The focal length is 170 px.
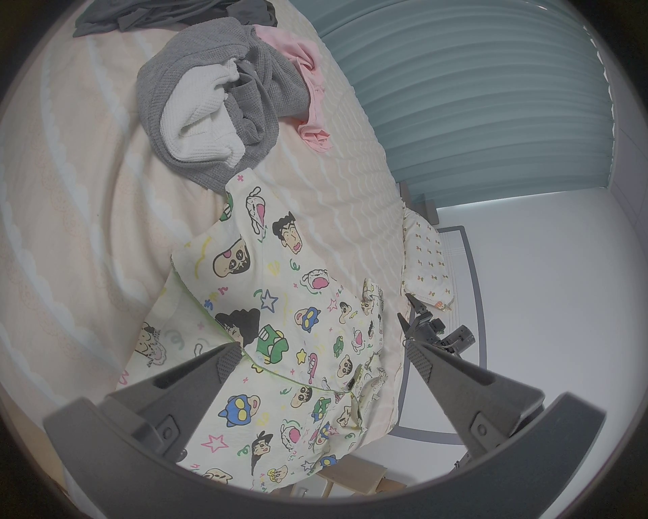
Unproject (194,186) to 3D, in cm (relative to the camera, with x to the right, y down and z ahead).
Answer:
(-13.6, -7.8, 15.2)

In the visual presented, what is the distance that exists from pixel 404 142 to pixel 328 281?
4.550ft

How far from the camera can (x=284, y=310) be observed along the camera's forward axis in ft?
0.73

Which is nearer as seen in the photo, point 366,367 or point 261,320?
point 261,320

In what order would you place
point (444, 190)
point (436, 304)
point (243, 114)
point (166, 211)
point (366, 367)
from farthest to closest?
point (444, 190) → point (436, 304) → point (366, 367) → point (243, 114) → point (166, 211)

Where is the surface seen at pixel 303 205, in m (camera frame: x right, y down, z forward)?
(-0.031, -0.091, 0.290)

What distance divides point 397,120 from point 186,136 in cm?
143.4

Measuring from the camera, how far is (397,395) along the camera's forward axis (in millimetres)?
658

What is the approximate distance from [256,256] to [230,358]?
0.420 ft

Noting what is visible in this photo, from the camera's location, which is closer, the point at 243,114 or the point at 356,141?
the point at 243,114

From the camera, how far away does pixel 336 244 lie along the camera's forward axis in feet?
1.19

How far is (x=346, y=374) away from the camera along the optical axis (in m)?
0.34

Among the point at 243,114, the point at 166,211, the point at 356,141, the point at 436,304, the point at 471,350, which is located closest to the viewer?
the point at 166,211

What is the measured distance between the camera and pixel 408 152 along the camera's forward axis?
1182 millimetres

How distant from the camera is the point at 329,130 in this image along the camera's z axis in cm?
41.4

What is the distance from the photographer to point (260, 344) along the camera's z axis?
0.19 metres

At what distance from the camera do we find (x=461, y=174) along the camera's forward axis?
114.8 centimetres

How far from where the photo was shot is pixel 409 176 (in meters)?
1.37

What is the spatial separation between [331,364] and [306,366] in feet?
0.29

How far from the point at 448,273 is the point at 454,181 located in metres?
0.86

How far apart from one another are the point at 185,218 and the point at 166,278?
0.06 meters

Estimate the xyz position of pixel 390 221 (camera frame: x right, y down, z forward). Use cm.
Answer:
(32.5, -18.0, 79.1)

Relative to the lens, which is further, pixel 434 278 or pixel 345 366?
pixel 434 278
